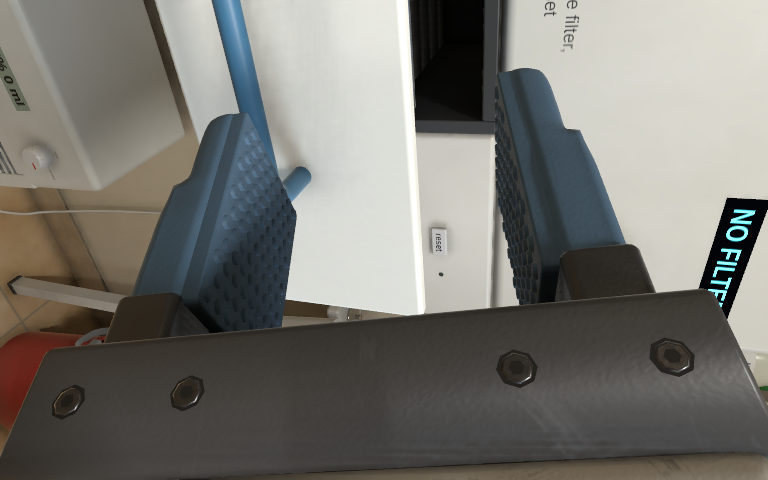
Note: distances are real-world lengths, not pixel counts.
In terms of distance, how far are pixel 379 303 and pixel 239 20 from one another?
16.0 centimetres

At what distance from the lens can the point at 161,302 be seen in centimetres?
8.5

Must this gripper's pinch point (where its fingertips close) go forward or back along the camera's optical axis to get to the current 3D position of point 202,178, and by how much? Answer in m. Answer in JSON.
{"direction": "back", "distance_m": 0.024}

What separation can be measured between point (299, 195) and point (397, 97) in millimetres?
75

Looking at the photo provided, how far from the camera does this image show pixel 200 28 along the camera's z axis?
22.3 centimetres

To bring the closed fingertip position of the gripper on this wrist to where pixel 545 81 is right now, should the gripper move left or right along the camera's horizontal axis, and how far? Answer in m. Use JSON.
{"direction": "right", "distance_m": 0.034}

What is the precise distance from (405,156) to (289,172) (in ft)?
0.201

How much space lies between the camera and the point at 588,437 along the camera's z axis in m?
0.056

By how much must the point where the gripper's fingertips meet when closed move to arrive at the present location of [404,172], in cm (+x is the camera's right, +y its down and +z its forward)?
(1.0, -0.9, 10.4)

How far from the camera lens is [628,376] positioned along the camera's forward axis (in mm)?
59

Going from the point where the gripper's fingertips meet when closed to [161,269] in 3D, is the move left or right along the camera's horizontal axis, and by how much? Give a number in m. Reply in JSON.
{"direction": "left", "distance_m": 0.040}

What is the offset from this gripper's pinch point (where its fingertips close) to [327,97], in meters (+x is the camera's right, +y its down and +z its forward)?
(-0.025, -0.041, 0.094)

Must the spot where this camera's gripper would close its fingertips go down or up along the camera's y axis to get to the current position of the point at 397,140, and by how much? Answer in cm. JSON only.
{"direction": "up", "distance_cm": 2.2}

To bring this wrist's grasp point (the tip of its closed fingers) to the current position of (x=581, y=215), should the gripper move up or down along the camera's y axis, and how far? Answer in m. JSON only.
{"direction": "down", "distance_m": 0.018}

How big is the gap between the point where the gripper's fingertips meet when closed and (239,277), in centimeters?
4.9

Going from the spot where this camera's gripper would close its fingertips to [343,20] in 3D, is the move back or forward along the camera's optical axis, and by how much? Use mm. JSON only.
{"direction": "forward", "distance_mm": 74}

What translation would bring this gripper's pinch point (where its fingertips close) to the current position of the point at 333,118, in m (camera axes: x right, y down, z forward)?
(-0.022, -0.033, 0.099)

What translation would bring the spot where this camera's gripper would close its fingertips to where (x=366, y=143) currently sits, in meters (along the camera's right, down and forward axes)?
(-0.008, -0.022, 0.101)

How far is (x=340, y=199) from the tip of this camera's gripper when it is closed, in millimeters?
124

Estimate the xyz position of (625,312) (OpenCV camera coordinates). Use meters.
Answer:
(0.030, 0.009, 0.064)
